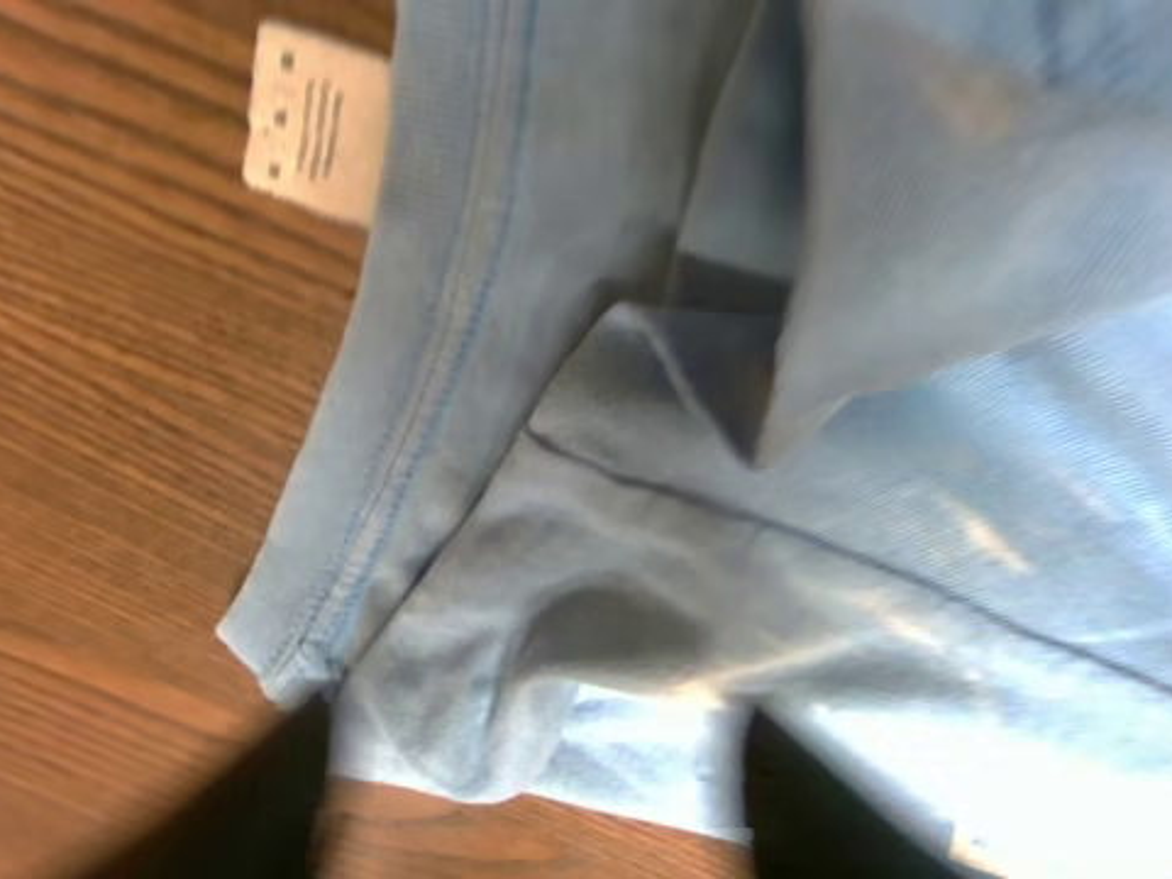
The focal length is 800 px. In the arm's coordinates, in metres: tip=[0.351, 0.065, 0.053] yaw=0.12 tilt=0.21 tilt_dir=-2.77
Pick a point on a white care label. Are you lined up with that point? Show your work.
White care label: at (321, 81)
Where the gripper would land: (602, 475)
Gap right in the image ≈ -0.047 m
Gap up in the image ≈ 0.065 m
Image right, in the arm's axes = (cos(yaw), sin(yaw)) = (cos(0.12), sin(0.12)) = (0.993, 0.120)
Image up, in the arm's axes = (-sin(yaw), cos(yaw)) = (-0.120, 0.993)
Move = gap right × image right + gap up × image up = -0.047 × (0.993, 0.120) + 0.065 × (-0.120, 0.993) = (-0.054, 0.059) m
Target = tip + move = (0.351, 0.065) + (-0.054, 0.059) = (0.297, 0.124) m
Distance to move = √((-0.054)² + 0.059²) = 0.080 m
Lined up (within 0.02 m)? 0.080 ≥ 0.02, so no
